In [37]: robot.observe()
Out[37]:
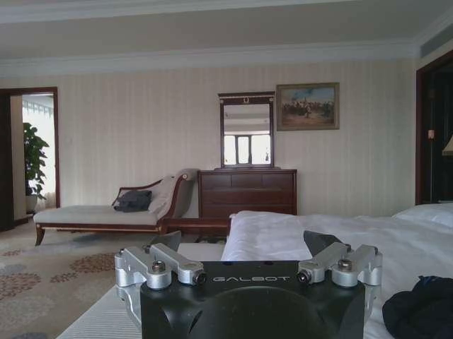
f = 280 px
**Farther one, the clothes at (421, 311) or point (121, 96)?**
Point (121, 96)

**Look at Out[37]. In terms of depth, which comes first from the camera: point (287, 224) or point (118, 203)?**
Point (287, 224)

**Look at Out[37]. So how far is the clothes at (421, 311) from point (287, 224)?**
0.87 meters

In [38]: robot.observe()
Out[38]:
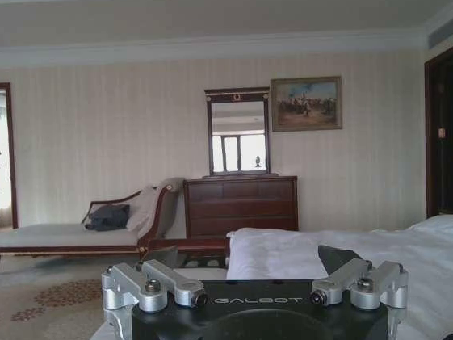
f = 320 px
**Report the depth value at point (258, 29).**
3.51 meters

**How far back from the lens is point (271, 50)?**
3.68 meters

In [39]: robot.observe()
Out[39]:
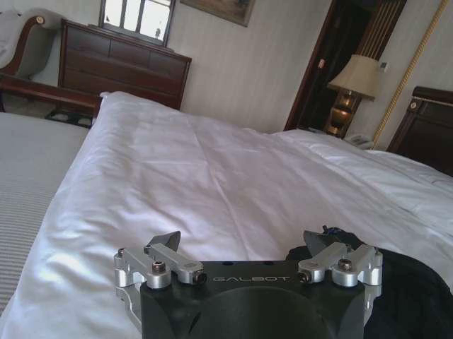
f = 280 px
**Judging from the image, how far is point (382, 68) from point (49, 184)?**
2.75 meters

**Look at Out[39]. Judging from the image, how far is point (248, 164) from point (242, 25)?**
2.83 meters

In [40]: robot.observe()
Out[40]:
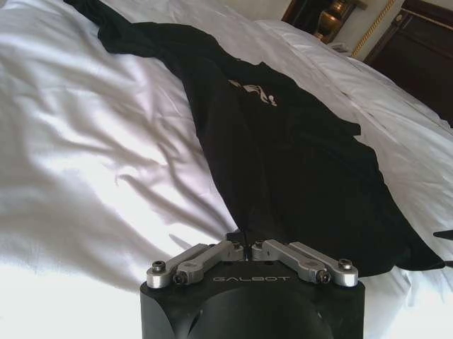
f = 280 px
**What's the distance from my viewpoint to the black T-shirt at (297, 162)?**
0.49 meters

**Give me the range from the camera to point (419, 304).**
0.44 meters

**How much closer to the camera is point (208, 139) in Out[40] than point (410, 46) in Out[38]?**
3.25 meters

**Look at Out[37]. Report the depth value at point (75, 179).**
3.93 meters

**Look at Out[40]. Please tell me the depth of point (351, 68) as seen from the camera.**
1.27 meters

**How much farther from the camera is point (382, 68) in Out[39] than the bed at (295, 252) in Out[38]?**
1.28 meters

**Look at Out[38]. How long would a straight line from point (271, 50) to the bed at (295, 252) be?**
2.98 meters

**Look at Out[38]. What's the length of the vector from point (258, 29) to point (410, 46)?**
1.75 meters

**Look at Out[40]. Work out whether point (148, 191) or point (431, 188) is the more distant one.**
Point (431, 188)

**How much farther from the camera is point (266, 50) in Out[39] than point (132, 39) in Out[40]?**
2.93 meters

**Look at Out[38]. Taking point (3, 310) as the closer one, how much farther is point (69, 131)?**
1.51 meters

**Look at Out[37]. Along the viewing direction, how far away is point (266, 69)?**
3.66 meters

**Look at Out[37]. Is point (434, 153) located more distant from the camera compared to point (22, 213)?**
No

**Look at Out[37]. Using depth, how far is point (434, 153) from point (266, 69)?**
2.31 meters

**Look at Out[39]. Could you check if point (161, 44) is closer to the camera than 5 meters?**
Yes

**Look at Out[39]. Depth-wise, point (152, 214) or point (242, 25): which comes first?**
Point (152, 214)

